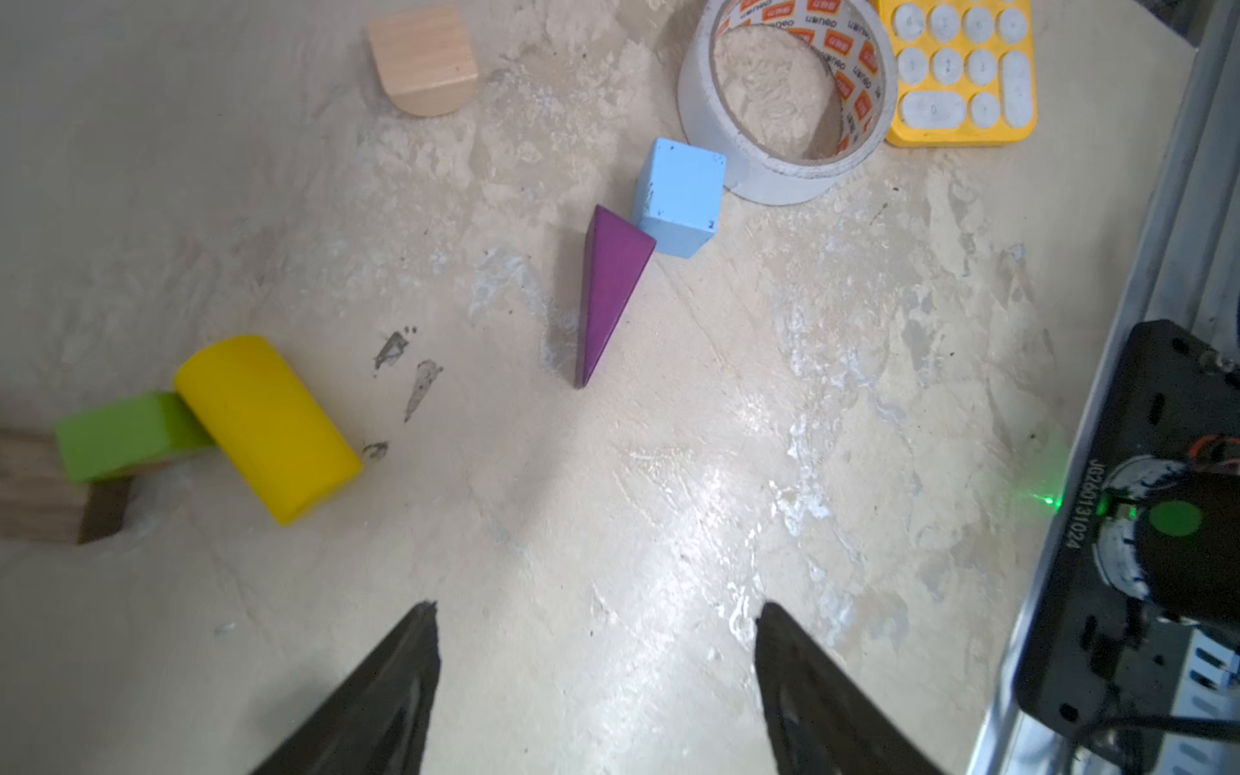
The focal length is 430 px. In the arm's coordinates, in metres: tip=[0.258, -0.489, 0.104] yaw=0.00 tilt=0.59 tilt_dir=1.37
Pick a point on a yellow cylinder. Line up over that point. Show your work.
Yellow cylinder: at (239, 385)
Spot straight below the gripper: (573, 530)
Offset right in the image ~ -0.106 m
Offset up in the image ~ 0.052 m
Image right, in the arm's axes = (cos(yaw), sin(yaw)) = (cos(0.00), sin(0.00)) = (1.000, 0.000)
Image up, in the arm's axes = (-sin(yaw), cos(yaw)) = (0.000, 1.000)
Move = offset right * image right + offset up * image up = -0.106 * (1.000, 0.000) + 0.052 * (0.000, 1.000) = (-0.106, 0.052) m
Target = tip + move = (0.258, -0.489) + (-0.106, 0.052) = (0.152, -0.437) m
Distance to move = sqrt((-0.106)**2 + 0.052**2) = 0.118 m
Lined up already (within 0.02 m)? 0.118 >= 0.02, so no
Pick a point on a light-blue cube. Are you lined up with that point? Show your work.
Light-blue cube: at (678, 200)
Spot straight below the gripper: (573, 530)
Offset right in the image ~ 0.036 m
Offset up in the image ~ 0.117 m
Image right, in the arm's axes = (cos(yaw), sin(yaw)) = (cos(0.00), sin(0.00)) = (1.000, 0.000)
Image up, in the arm's axes = (-sin(yaw), cos(yaw)) = (0.000, 1.000)
Move = offset right * image right + offset up * image up = 0.036 * (1.000, 0.000) + 0.117 * (0.000, 1.000) = (0.036, 0.117) m
Target = tip + move = (0.258, -0.489) + (0.036, 0.117) = (0.294, -0.372) m
Distance to move = sqrt(0.036**2 + 0.117**2) = 0.122 m
Lined up (within 0.02 m)? 0.122 >= 0.02, so no
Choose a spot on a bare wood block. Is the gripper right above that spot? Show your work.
Bare wood block: at (420, 41)
Spot straight below the gripper: (573, 530)
Offset right in the image ~ -0.060 m
Offset up in the image ~ 0.175 m
Image right, in the arm's axes = (cos(yaw), sin(yaw)) = (cos(0.00), sin(0.00)) = (1.000, 0.000)
Image up, in the arm's axes = (-sin(yaw), cos(yaw)) = (0.000, 1.000)
Move = offset right * image right + offset up * image up = -0.060 * (1.000, 0.000) + 0.175 * (0.000, 1.000) = (-0.060, 0.175) m
Target = tip + move = (0.258, -0.489) + (-0.060, 0.175) = (0.198, -0.314) m
Distance to move = sqrt((-0.060)**2 + 0.175**2) = 0.185 m
Lined up (within 0.02 m)? 0.185 >= 0.02, so no
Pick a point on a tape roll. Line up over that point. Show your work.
Tape roll: at (837, 25)
Spot straight below the gripper: (573, 530)
Offset right in the image ~ 0.115 m
Offset up in the image ~ 0.203 m
Image right, in the arm's axes = (cos(yaw), sin(yaw)) = (cos(0.00), sin(0.00)) = (1.000, 0.000)
Image up, in the arm's axes = (-sin(yaw), cos(yaw)) = (0.000, 1.000)
Move = offset right * image right + offset up * image up = 0.115 * (1.000, 0.000) + 0.203 * (0.000, 1.000) = (0.115, 0.203) m
Target = tip + move = (0.258, -0.489) + (0.115, 0.203) = (0.373, -0.286) m
Distance to move = sqrt(0.115**2 + 0.203**2) = 0.233 m
Lined up already (within 0.02 m)? 0.233 >= 0.02, so no
